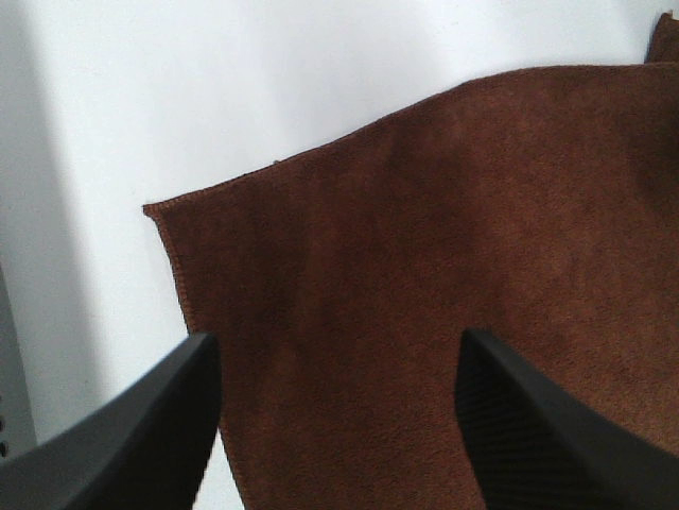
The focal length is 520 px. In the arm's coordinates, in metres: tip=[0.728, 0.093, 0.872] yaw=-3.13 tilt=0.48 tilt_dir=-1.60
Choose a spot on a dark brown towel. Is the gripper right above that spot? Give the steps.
Dark brown towel: pixel (507, 204)
Going straight down, the gripper lands at: (324, 328)
Offset right in the picture ≈ 0.096 m
Offset up in the picture ≈ 0.066 m
Picture right, in the arm's axes = (cos(yaw), sin(yaw)) = (cos(-3.13), sin(-3.13)) = (-1.000, -0.012)
Picture up, in the arm's axes = (-sin(yaw), cos(yaw)) = (0.012, -1.000)
Move = offset right * picture right + offset up * picture up = 0.096 * (-1.000, -0.012) + 0.066 * (0.012, -1.000) = (-0.095, -0.067) m
Target = tip + move = (0.728, 0.093) + (-0.095, -0.067) = (0.633, 0.026) m
Distance to move = sqrt((-0.095)^2 + (-0.067)^2) = 0.116 m
Lined up (within 0.02 m)? 0.116 >= 0.02, so no
